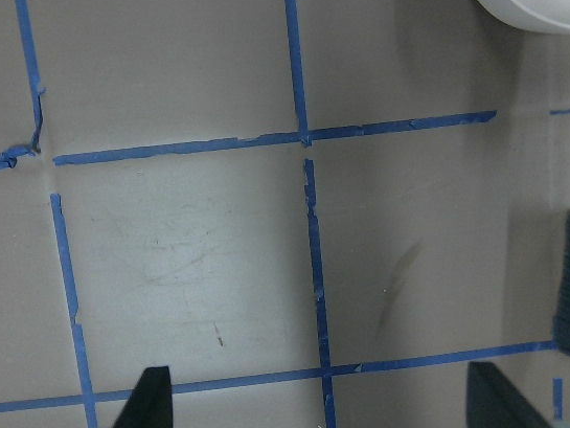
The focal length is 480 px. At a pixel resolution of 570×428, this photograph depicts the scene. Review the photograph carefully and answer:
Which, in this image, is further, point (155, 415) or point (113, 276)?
point (113, 276)

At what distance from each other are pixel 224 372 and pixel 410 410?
0.20 metres

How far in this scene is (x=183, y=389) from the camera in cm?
49.1

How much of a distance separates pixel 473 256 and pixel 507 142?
11.6cm

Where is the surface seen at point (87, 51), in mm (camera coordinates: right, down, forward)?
(-179, -147, 433)

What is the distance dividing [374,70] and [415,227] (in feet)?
0.51

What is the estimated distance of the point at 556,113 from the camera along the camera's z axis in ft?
1.53

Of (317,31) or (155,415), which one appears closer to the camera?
(155,415)

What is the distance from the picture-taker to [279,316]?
19.07 inches

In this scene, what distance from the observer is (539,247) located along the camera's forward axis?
0.49m

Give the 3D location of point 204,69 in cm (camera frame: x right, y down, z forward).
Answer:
(-7.4, -13.2, 44.1)

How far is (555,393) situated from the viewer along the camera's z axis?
51.5cm

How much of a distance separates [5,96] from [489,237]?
477 millimetres

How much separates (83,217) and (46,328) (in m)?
0.12

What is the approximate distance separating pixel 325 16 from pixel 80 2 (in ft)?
0.72

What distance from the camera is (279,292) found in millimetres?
480

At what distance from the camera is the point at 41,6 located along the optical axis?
424 millimetres

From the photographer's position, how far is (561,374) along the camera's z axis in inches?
20.13

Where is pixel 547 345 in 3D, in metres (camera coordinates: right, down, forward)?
(0.270, 0.136, 0.505)

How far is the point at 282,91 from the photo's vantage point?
1.472 ft
